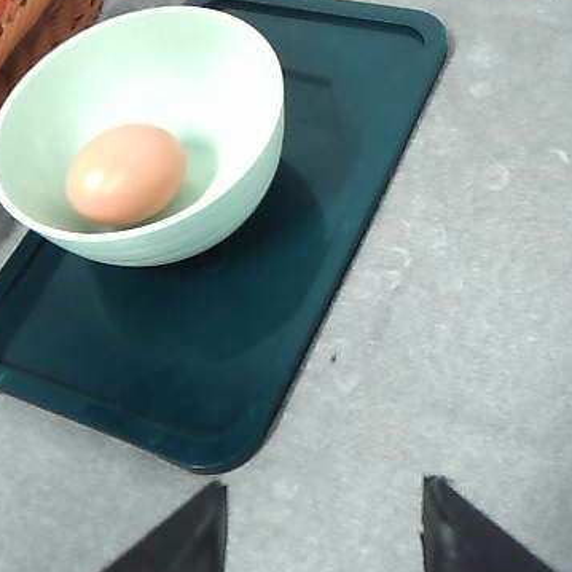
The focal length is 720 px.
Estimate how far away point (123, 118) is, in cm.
35.1
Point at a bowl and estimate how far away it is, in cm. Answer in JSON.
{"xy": [188, 70], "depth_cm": 34.2}
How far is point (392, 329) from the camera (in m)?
0.313
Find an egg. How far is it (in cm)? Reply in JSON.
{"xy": [125, 174], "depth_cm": 32.0}
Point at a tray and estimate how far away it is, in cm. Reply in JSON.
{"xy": [174, 357], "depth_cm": 32.1}
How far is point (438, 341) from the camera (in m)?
0.306
